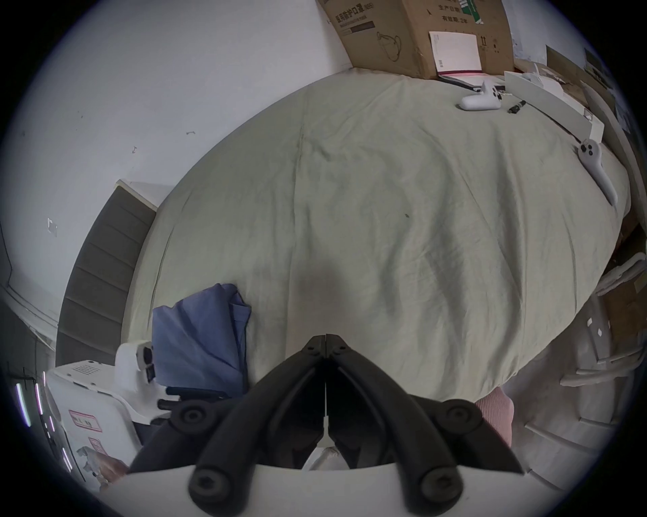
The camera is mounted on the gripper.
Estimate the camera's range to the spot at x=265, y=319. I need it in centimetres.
20.3 centimetres
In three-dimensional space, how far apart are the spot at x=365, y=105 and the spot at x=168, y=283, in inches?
24.5 inches
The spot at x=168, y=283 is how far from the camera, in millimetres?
360 millimetres
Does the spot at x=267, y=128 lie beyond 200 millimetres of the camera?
yes
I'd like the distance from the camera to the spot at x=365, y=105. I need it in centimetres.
33.7 centimetres
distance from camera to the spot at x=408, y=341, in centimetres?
13.9 centimetres
